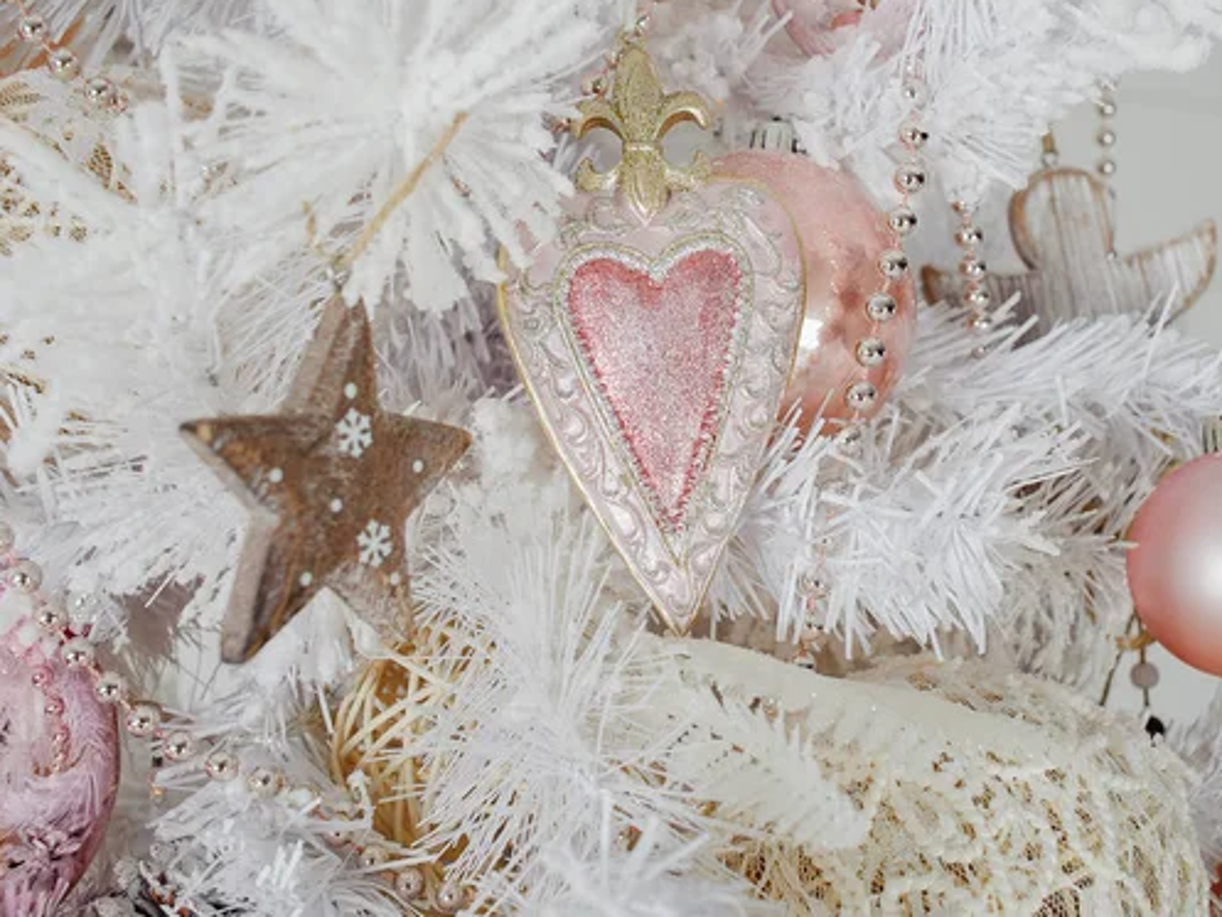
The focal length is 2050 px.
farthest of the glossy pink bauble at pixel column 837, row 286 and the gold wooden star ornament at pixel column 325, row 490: the glossy pink bauble
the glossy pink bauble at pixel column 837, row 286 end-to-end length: 76 millimeters
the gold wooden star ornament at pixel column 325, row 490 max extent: 89 millimeters
